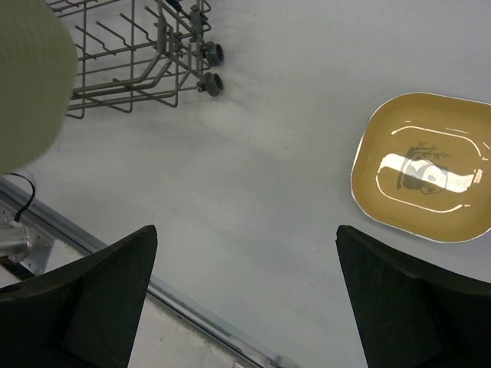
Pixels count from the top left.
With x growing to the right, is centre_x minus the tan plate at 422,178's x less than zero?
yes
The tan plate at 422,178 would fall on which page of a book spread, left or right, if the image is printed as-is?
right
